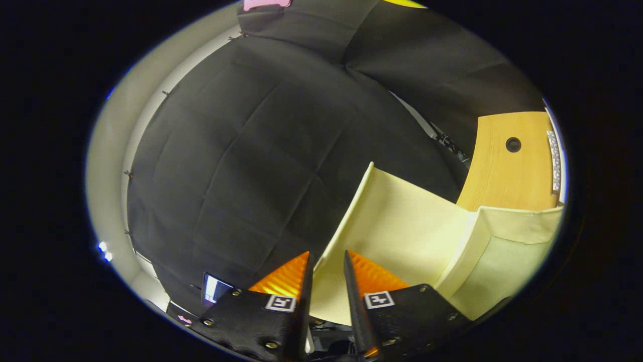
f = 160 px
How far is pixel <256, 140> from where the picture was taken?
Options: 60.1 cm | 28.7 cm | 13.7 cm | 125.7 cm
60.1 cm
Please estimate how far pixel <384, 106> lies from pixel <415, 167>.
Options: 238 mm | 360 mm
360 mm
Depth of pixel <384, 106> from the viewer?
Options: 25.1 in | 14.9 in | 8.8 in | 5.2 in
25.1 in
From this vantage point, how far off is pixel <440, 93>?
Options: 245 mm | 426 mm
426 mm
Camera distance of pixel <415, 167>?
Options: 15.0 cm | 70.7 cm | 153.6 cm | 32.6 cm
70.7 cm
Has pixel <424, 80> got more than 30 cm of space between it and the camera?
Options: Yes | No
Yes
